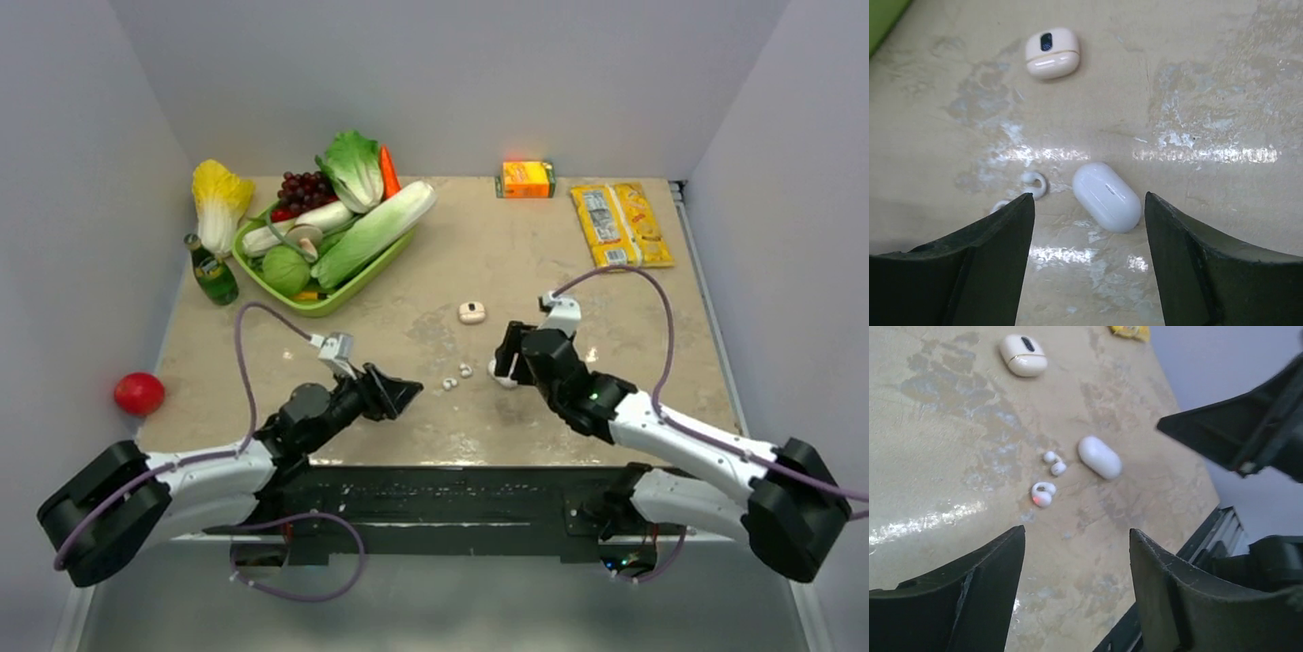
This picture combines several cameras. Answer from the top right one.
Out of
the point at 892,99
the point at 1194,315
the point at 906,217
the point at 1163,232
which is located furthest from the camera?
the point at 892,99

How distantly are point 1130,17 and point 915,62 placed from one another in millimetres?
261

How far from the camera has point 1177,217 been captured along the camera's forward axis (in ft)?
0.341

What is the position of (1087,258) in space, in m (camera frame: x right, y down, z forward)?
(-0.003, 0.082, 0.241)

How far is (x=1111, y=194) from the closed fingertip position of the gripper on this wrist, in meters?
0.068

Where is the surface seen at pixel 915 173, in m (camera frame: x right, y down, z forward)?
(-0.202, 0.007, 0.305)

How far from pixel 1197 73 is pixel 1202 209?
0.116 meters

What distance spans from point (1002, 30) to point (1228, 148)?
258mm

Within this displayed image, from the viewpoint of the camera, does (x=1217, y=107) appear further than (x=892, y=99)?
No

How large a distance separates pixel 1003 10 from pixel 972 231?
0.938 feet

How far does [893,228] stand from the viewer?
1.007 ft

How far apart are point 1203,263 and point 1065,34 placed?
0.232 metres

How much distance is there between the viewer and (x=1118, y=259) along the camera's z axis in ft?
0.765

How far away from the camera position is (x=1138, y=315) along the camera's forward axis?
0.737 ft

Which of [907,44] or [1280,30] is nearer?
[1280,30]

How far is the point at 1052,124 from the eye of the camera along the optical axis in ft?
0.861

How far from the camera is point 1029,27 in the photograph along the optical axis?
28.0 centimetres

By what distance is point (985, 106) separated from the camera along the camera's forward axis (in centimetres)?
28.6

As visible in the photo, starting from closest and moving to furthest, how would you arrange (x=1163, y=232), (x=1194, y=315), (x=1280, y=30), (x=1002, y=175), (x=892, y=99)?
(x=1194, y=315), (x=1163, y=232), (x=1280, y=30), (x=1002, y=175), (x=892, y=99)

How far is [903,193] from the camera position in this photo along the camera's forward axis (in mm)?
308

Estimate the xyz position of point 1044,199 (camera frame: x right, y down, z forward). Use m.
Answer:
(-0.045, 0.031, 0.258)

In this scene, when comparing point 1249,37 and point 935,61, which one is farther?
point 935,61

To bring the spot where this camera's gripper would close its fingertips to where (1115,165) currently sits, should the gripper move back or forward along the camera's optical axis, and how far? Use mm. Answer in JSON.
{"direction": "forward", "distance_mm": 92}

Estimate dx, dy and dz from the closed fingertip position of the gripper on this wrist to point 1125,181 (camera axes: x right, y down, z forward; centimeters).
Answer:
(3.1, -0.5, 8.8)

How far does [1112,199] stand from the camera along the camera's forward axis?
8.44 inches

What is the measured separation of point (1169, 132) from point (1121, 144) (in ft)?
0.141

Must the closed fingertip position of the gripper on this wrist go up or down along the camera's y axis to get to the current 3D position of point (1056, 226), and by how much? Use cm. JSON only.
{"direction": "down", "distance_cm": 3.8}
